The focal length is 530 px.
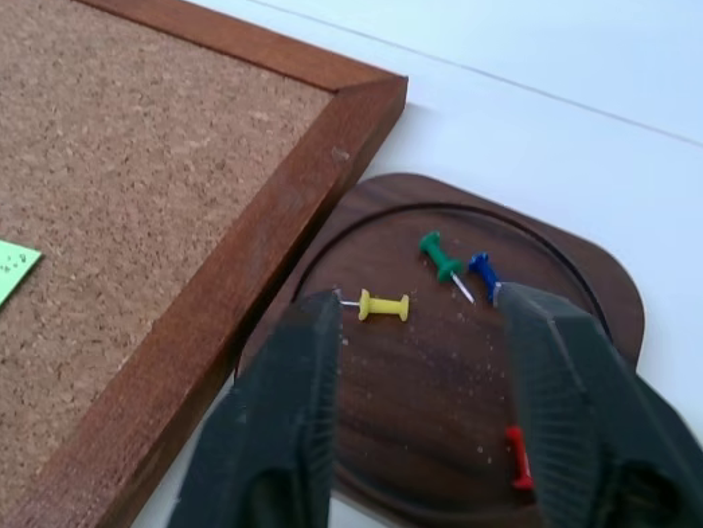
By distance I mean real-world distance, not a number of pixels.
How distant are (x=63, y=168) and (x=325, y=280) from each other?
8.7 cm

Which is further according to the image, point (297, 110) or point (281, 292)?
point (297, 110)

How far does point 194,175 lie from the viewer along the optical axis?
158 millimetres

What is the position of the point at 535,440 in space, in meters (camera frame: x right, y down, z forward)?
(0.028, 0.026, 0.079)

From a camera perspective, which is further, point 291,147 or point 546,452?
point 291,147

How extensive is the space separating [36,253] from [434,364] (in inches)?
4.26

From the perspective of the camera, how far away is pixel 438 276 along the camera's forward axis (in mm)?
144

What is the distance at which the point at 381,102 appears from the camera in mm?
172

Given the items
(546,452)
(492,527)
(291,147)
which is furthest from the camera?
(291,147)

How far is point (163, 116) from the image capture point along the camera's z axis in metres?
0.171

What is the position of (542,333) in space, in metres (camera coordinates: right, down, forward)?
(0.028, 0.010, 0.077)

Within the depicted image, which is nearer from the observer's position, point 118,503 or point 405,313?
point 118,503

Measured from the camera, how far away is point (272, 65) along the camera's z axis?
18.2 cm

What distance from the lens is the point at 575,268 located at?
0.144 metres

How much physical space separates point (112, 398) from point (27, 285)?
4.2cm

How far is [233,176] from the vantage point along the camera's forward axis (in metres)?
0.158

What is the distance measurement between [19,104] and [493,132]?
6.26 inches

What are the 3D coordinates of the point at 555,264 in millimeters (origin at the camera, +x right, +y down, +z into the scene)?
(57, 0, 146)

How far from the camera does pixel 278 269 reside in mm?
141

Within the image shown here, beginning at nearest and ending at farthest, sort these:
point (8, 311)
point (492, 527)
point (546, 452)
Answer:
point (546, 452) < point (492, 527) < point (8, 311)

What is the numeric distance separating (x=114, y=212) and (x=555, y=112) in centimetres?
15.3

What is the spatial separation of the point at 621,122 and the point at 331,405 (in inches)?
6.67

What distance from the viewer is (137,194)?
6.07 inches
